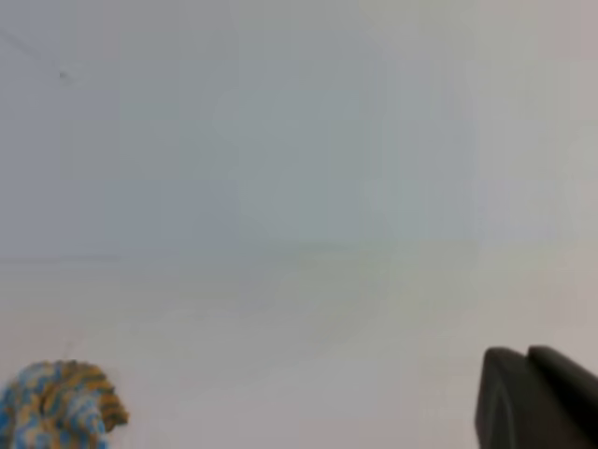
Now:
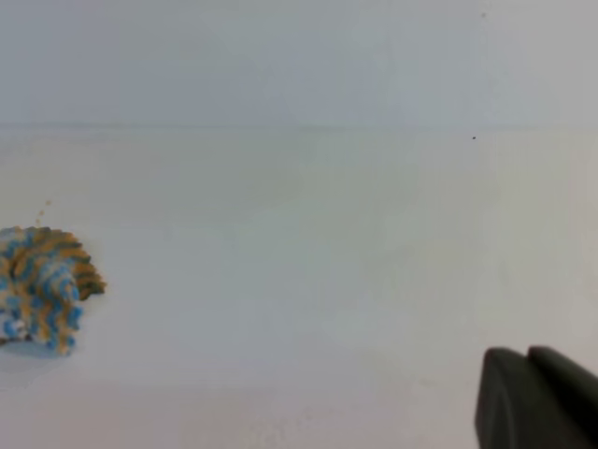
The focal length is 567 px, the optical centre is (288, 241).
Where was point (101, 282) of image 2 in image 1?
[124, 411]
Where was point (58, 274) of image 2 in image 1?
[84, 408]
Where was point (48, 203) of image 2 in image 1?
[73, 334]
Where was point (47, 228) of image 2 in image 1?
[74, 361]
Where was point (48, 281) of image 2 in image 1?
[75, 415]
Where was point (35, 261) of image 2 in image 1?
[63, 396]
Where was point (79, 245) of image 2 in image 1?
[104, 376]
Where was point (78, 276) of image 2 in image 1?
[103, 408]
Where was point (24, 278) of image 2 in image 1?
[53, 413]
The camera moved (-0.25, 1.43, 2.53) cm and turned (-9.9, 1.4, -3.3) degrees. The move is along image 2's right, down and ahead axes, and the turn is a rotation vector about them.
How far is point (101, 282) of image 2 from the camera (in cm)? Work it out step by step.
In image 1: (124, 411)
Lens distortion: small
Without the rotation = (124, 411) rotated by (9.9, -1.4, 3.3) degrees = (108, 300)
Shift in y = 300 - 282 = 18 px
Pixels from centre = 300 - 241 = 59 px
Depth = (focal length · move down - pixels from centre · move ahead) / shift = (567 · 1.43 - 59 · 2.53) / 18 = (810.81 - 149.27) / 18 = 661.54 / 18 = 36.8 cm
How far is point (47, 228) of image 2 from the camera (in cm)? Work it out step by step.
In image 1: (74, 361)
Lens distortion: small
Without the rotation = (74, 361) rotated by (9.9, -1.4, 3.3) degrees = (59, 249)
Shift in y = 249 - 228 = 21 px
Pixels from centre = 249 - 241 = 8 px
Depth = (focal length · move down - pixels from centre · move ahead) / shift = (567 · 1.43 - 8 · 2.53) / 21 = (810.81 - 20.24) / 21 = 790.57 / 21 = 37.6 cm
